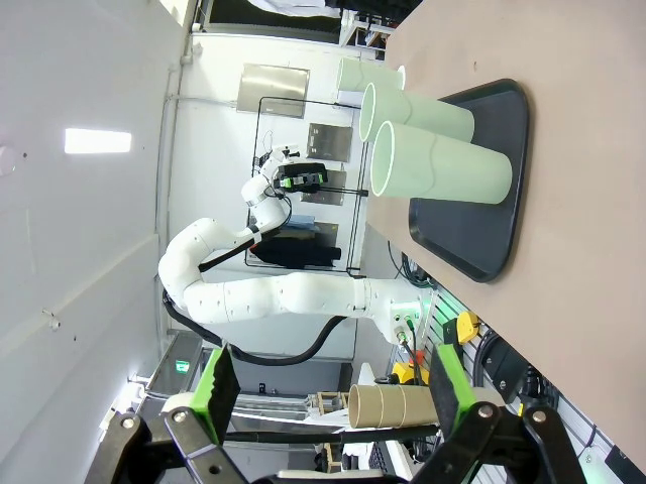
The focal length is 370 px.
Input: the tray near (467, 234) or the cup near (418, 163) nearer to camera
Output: The cup.
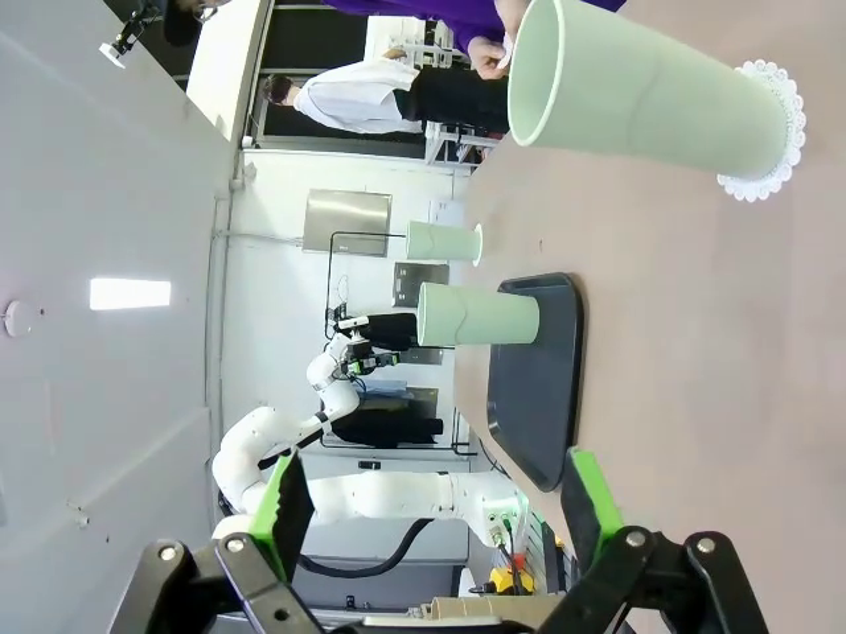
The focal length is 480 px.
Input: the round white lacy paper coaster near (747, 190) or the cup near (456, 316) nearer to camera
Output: The round white lacy paper coaster.
